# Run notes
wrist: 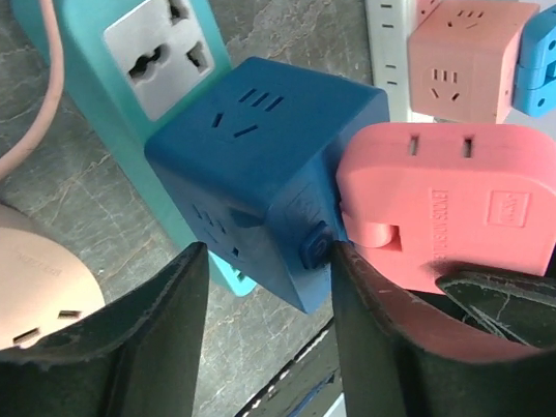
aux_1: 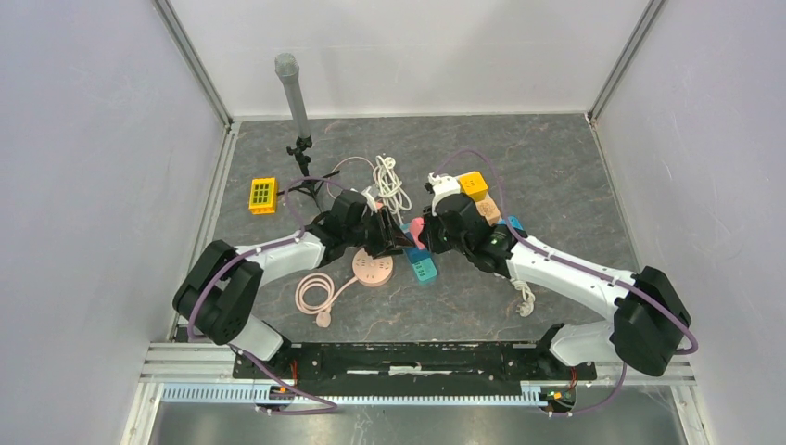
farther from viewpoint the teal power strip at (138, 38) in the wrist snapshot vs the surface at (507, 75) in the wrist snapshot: The surface at (507, 75) in the wrist snapshot.
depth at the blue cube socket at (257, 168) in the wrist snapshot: 12.5cm.
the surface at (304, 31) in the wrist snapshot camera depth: 24.4cm.
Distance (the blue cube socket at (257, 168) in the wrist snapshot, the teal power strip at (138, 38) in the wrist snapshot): 5.6cm.
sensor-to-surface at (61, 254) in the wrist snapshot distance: 14.0cm.
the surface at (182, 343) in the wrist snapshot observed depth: 10.5cm.
